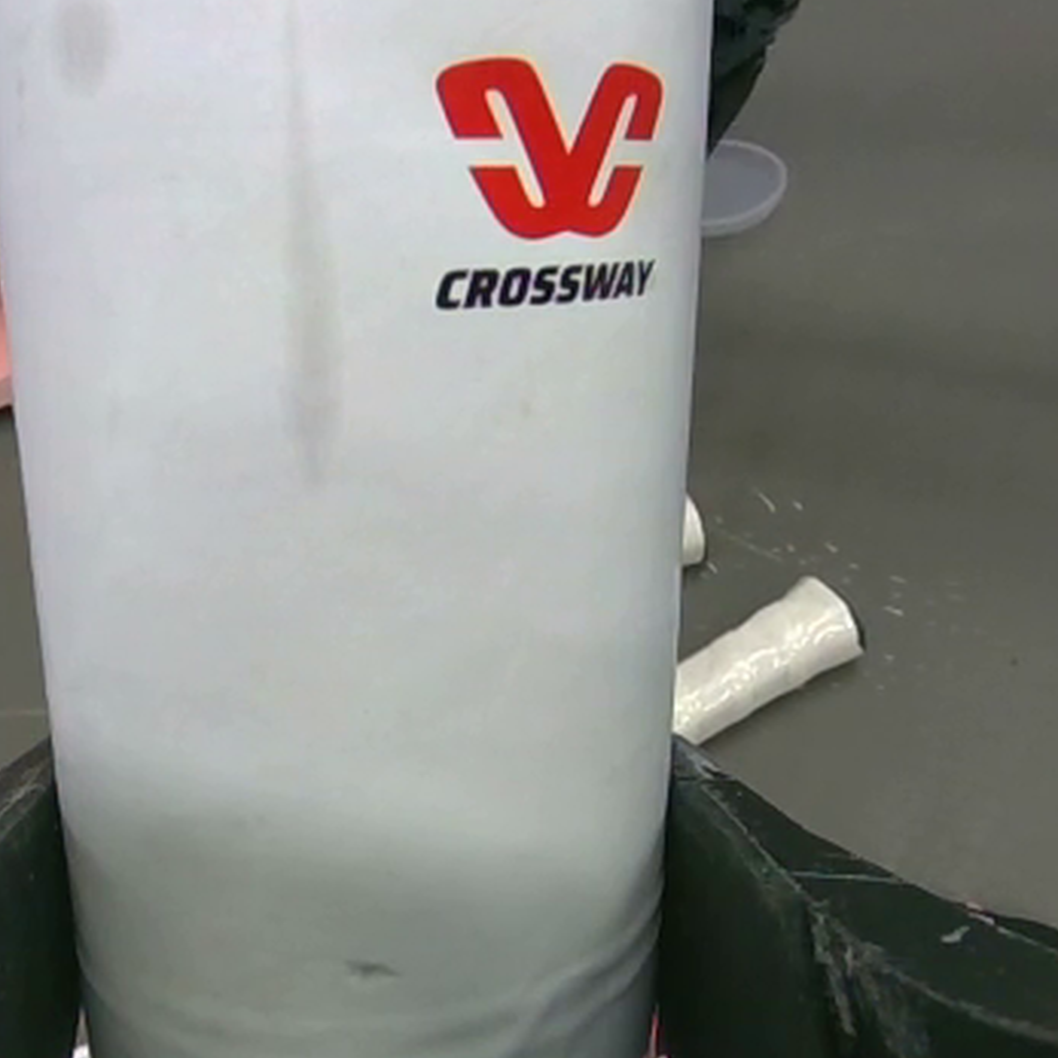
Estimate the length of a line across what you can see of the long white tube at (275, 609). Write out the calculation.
Real span ~ 5.6 cm
Edge pixels: (38, 609), (675, 609)
Span in pixels = 675 - 38 = 637 px
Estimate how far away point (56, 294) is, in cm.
9.1
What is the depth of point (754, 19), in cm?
42.6
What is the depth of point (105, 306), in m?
0.088
